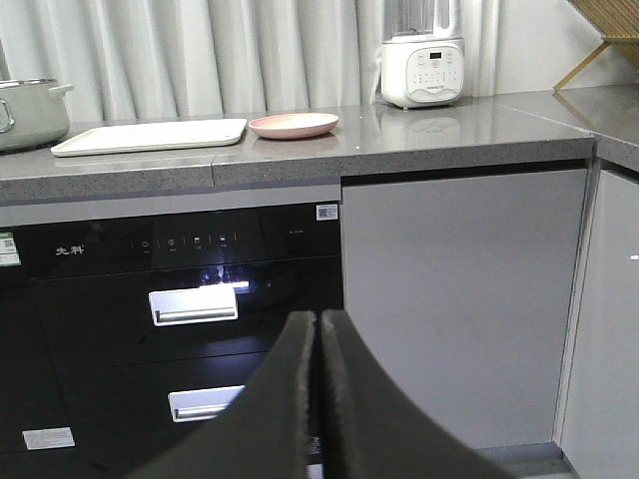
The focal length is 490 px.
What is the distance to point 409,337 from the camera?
1041 millimetres

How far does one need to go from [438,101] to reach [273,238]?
2.066ft

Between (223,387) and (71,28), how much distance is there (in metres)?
1.053

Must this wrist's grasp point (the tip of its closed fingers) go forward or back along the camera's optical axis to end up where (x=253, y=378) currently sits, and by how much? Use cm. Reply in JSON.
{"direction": "back", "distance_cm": 3.5}

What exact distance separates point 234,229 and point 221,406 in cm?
41.7

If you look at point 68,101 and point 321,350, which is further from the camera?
point 68,101

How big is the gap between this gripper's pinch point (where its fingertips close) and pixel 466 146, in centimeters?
82.7

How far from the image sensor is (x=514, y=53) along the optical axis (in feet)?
4.796

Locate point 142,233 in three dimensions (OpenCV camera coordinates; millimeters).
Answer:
(-329, 13, 921)

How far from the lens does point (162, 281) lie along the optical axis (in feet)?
3.153

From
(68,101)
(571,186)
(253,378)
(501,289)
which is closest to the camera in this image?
(253,378)

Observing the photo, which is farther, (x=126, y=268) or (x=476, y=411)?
(x=476, y=411)

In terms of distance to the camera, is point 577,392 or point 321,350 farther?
point 577,392

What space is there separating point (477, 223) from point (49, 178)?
0.776 metres

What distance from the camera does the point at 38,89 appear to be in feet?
3.481

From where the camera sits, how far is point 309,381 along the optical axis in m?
0.088

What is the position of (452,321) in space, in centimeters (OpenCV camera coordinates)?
(27.5, 20.0, 103.2)

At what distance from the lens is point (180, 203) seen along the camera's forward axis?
0.903 meters

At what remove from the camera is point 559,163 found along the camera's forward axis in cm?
92.3

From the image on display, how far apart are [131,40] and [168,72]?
128 millimetres

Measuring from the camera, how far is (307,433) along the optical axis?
0.071 metres

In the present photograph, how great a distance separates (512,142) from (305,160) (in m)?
0.372

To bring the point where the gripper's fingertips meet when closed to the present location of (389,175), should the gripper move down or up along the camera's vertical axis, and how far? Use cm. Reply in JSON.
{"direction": "up", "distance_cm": 12.3}

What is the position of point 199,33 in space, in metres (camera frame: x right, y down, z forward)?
(-0.334, -0.534, 1.381)

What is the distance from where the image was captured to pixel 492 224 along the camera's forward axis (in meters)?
0.954

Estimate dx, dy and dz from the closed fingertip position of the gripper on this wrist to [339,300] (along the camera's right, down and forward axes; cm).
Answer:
(4.0, 12.2, 88.1)

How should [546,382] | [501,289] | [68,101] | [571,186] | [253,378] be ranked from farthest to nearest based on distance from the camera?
1. [68,101]
2. [546,382]
3. [501,289]
4. [571,186]
5. [253,378]
